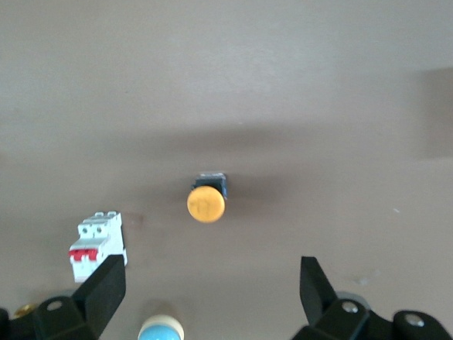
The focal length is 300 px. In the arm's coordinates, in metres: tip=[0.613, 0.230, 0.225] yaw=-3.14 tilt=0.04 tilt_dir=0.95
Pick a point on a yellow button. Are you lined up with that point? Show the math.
Yellow button: pixel (205, 200)
Spot straight below the gripper: (229, 175)
Error right in the image ≈ -0.023 m
Error up in the image ≈ -0.011 m
Image right, in the arm's axes = (cos(yaw), sin(yaw)) = (cos(-3.14), sin(-3.14)) = (-1.000, -0.002)
Image up, in the arm's axes = (-sin(yaw), cos(yaw)) = (0.002, -1.000)
Move = error right × image right + error up × image up = -0.023 × (-1.000, -0.002) + (-0.011) × (0.002, -1.000) = (0.023, 0.011) m
Target = tip + move = (0.613, 0.230) + (0.023, 0.011) = (0.636, 0.241) m
Distance to move = √(0.023² + 0.011²) = 0.025 m
Lined up (within 0.02 m)? 0.025 ≥ 0.02, so no
